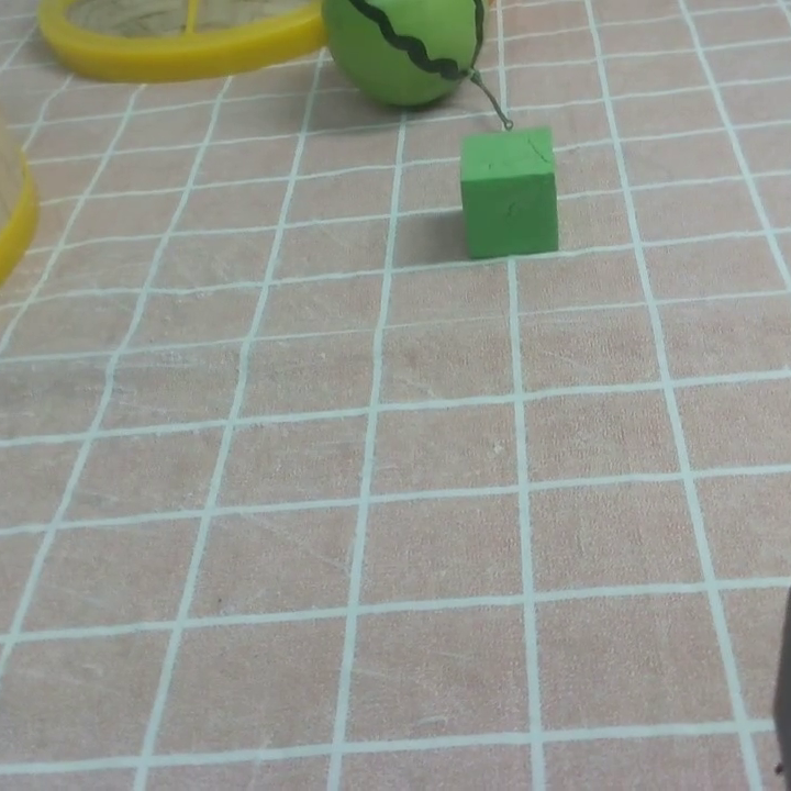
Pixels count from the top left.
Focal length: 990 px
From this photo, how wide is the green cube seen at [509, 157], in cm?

The real-world width of the green cube seen at [509, 157] is close to 3.6 centimetres.

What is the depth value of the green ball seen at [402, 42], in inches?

Seen from the camera, the green ball seen at [402, 42] lies at a depth of 17.7 inches.

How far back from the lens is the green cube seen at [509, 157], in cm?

From where the picture was taken, the green cube seen at [509, 157] is about 38.5 centimetres away.

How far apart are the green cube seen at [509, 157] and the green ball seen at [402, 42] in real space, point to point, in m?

Taking depth into account, the green cube seen at [509, 157] and the green ball seen at [402, 42] are 0.103 metres apart.

